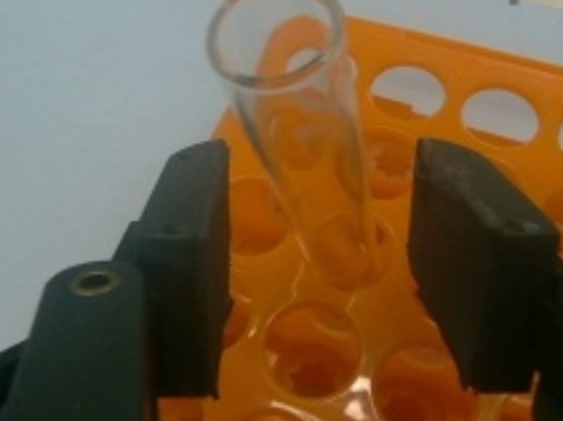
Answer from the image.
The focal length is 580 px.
Say the depth of the point at column 505, row 235.
0.071 metres
depth of the point at column 465, row 321
0.080 metres
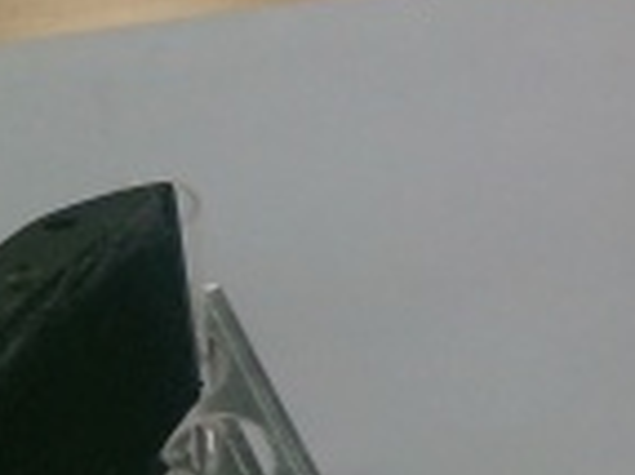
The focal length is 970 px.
Say the depth of the point at column 335, row 348.
0.294 metres
depth of the point at column 552, row 463
0.269 metres
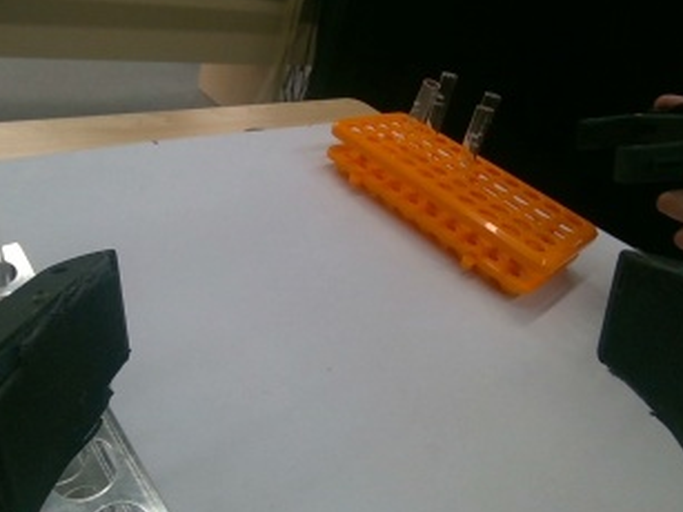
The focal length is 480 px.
Say the depth of the point at column 125, row 243.
0.323 metres
depth of the point at column 334, row 384
0.282 metres
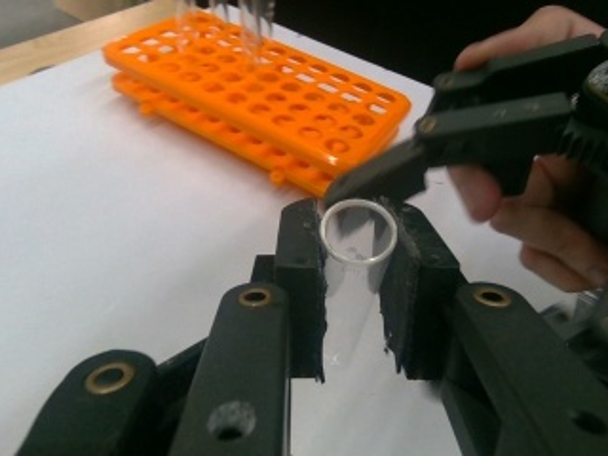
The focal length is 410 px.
Say the depth of the point at column 59, row 221.
0.277 metres
depth of the point at column 90, row 154
0.325 metres
